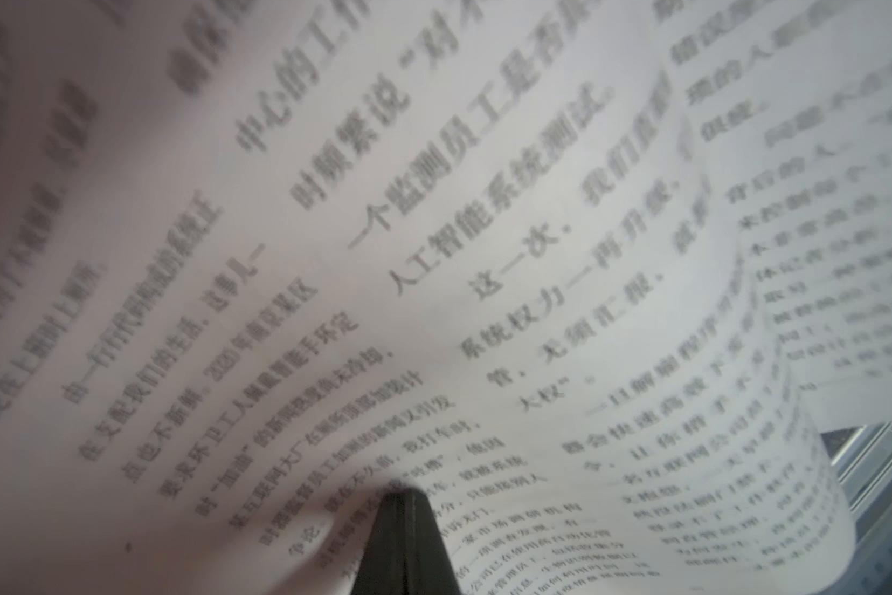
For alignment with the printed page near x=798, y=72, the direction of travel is right.
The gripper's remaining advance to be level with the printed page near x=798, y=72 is 24 mm.
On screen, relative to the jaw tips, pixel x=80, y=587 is lower.
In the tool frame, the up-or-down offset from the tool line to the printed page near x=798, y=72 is 94 mm up.
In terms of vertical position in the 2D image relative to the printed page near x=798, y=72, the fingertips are further down.
